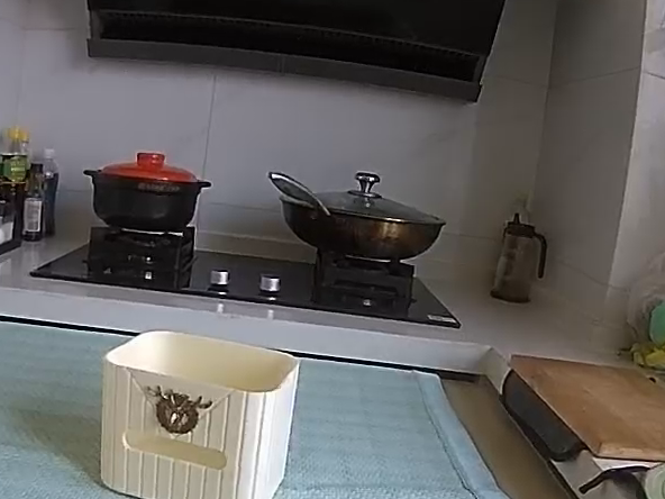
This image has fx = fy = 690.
Operator: Does the cream utensil holder at (x=196, y=415) appear somewhere other than left of the photo's centre?
Robot: No.
Operator: Of the two upright gridlines in a rule-of-thirds overlay, which one, right or left, is closer to the red-lidded pot at (x=145, y=191)?
Robot: Left.
